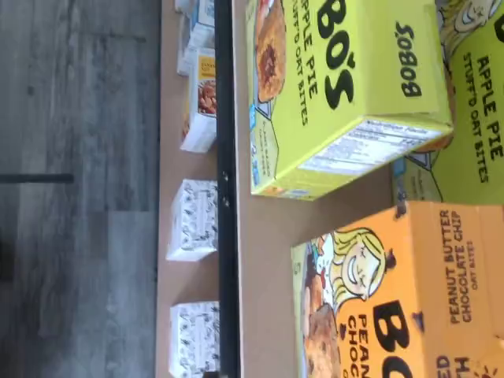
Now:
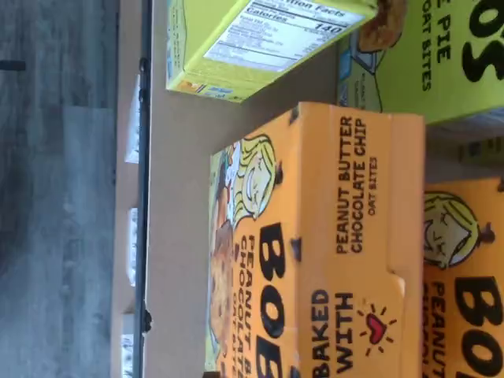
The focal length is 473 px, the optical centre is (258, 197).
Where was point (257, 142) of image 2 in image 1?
[356, 234]
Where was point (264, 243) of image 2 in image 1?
[381, 320]
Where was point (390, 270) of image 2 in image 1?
[495, 335]
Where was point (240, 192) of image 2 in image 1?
[340, 278]
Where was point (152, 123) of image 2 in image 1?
[241, 223]
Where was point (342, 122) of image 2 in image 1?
[441, 214]
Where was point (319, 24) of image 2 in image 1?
[404, 139]
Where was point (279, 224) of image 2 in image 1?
[396, 301]
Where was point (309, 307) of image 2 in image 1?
[436, 371]
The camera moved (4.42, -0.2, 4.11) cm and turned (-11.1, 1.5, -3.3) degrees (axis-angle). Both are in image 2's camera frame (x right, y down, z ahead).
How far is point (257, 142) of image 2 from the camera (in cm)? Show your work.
In image 1: (356, 234)
Lens distortion: small
With the camera's turn undone = (356, 234) rotated by (11.1, -1.5, 3.3) degrees = (344, 147)
Parallax in x = 344 - 257 = 87 px
Pixels from centre = 344 - 258 = 86 px
Depth = (focal length × move right - pixels from centre × move ahead) / parallax = (473 × 4.42 - 86 × 4.11) / 87 = (2090.66 - 353.46) / 87 = 1737.2 / 87 = 20.0 cm
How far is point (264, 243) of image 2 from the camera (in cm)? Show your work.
In image 1: (381, 320)
Lens distortion: small
With the camera's turn undone = (381, 320) rotated by (11.1, -1.5, 3.3) degrees = (360, 232)
Parallax in x = 360 - 264 = 96 px
Pixels from centre = 360 - 258 = 102 px
Depth = (focal length × move right - pixels from centre × move ahead) / parallax = (473 × 4.42 - 102 × 4.11) / 96 = (2090.66 - 419.22) / 96 = 1671.44 / 96 = 17.4 cm
